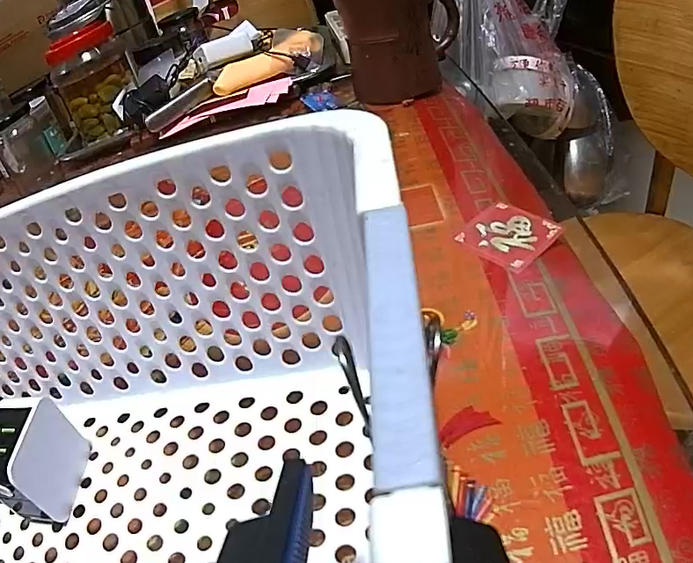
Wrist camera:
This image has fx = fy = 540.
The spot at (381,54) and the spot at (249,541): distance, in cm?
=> 46 centimetres
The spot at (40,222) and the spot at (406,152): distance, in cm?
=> 28 centimetres
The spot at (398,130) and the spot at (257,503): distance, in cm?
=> 34 centimetres
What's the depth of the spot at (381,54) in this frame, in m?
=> 0.47 metres
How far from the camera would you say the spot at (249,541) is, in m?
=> 0.09 metres
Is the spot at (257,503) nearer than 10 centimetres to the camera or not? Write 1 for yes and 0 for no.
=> 0
